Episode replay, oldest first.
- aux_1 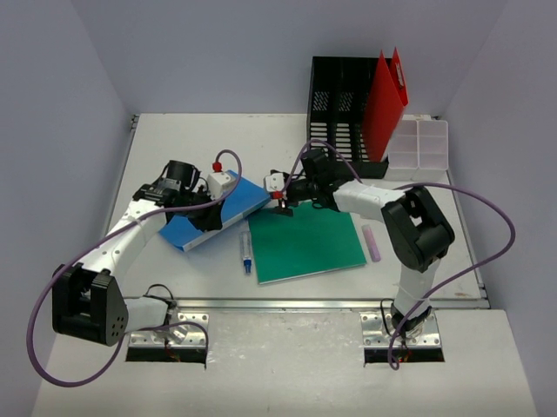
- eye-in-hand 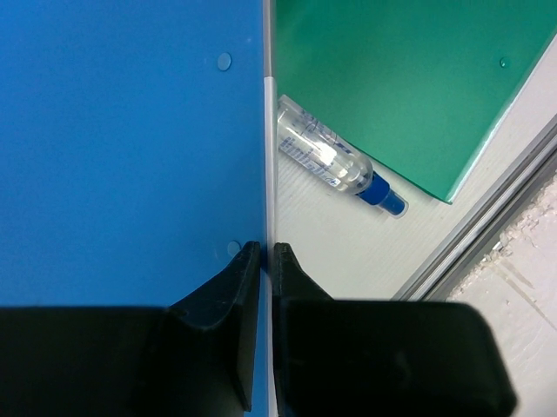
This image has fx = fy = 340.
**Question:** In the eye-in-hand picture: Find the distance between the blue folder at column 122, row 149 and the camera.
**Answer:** Looks like 0.163 metres.

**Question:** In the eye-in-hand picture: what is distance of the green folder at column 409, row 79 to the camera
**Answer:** I'd estimate 0.257 metres.

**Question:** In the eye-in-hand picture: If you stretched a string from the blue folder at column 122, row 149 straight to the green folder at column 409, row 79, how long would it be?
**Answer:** I'd say 0.210 metres.

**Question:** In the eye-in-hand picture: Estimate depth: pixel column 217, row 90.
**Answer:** It's about 0.146 metres away.

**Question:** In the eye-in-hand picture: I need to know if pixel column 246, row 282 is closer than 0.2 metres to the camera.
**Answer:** yes

